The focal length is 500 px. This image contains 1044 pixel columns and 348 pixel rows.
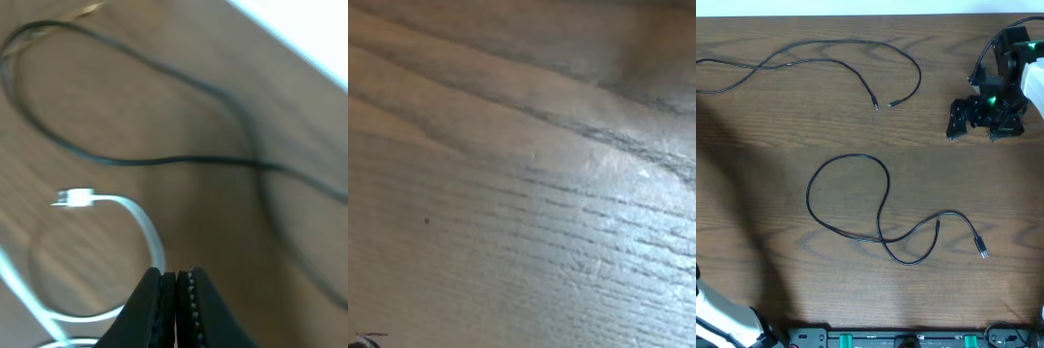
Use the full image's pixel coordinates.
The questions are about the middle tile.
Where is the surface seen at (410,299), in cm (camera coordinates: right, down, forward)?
(-4.4, 5.2, 21.3)

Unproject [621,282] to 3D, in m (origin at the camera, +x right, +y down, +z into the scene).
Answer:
(0.032, 0.035, 0.155)

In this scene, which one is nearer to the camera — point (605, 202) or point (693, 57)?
point (693, 57)

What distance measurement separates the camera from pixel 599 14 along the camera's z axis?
0.124 meters

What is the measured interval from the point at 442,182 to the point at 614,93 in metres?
0.072

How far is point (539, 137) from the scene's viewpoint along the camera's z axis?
148mm

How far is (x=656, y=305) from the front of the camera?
15.2cm

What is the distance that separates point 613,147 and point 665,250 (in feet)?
0.113

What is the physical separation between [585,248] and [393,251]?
0.276 ft

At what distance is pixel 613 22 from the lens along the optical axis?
0.123 m

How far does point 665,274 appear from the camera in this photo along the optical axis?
0.145 meters

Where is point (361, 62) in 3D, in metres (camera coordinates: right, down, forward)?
(-0.049, -0.035, 0.171)

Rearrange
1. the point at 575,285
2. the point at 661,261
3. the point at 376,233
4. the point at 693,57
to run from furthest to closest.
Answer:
the point at 376,233
the point at 575,285
the point at 661,261
the point at 693,57

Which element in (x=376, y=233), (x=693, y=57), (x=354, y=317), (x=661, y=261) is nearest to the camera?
(x=693, y=57)

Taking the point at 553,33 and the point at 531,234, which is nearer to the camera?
the point at 553,33

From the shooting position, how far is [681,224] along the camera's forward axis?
0.445 feet

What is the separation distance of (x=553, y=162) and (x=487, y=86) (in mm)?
29

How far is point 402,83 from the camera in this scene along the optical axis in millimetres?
165

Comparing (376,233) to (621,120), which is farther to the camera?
(376,233)

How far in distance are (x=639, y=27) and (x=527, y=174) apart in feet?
0.188

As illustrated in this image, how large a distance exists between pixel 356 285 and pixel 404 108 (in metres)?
0.096

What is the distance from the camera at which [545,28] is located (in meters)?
0.133

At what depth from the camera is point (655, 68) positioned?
0.400ft
